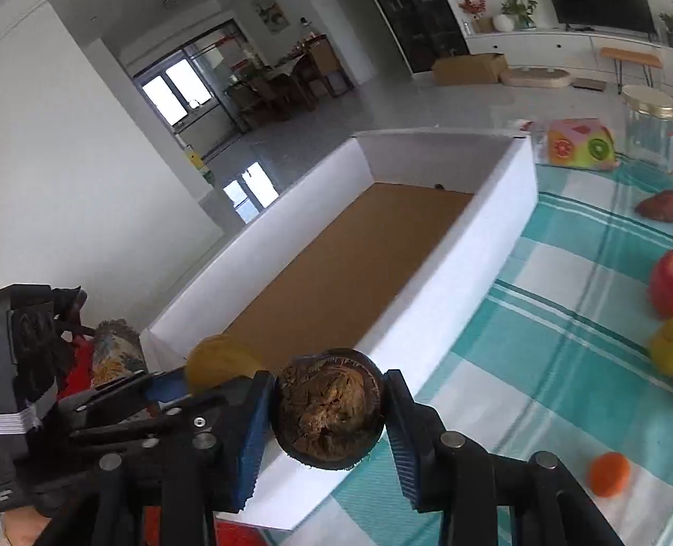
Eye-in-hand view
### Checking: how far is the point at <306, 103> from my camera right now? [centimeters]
378.9

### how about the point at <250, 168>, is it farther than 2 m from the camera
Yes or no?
Yes

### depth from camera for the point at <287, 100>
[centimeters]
402.3

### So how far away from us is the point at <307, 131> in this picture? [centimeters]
313.1

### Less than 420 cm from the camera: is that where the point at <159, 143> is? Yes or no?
Yes

